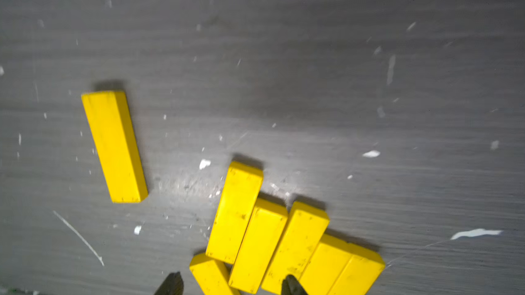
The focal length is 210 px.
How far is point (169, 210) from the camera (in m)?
0.21
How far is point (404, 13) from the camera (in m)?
0.14
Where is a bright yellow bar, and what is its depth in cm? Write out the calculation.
Position in the image: (105, 104)
Opposite edges: (97, 151), (136, 142)
Size in the image = √((136 − 97)² + (151 − 142)²) = 40 px
Real size ≈ 3.4 cm
Distance = focal length × real size ÷ size in the image = 210 × 3.4 ÷ 40 = 17.9 cm
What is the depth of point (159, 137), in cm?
18.5
